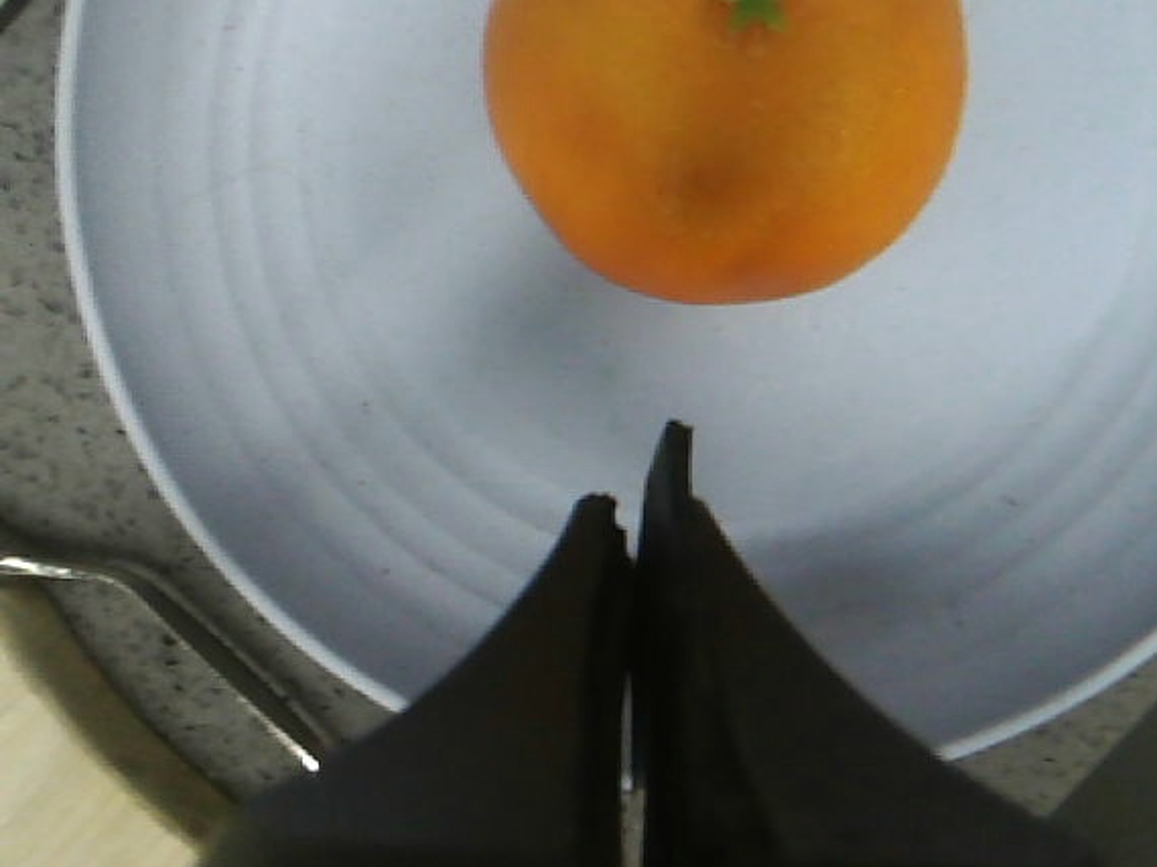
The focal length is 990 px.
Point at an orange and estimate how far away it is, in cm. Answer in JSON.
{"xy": [723, 80], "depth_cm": 13.1}
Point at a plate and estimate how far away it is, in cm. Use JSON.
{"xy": [999, 455], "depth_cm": 19.3}
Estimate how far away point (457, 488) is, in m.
0.19
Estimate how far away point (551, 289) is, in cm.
19.4
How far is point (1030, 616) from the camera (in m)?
0.17
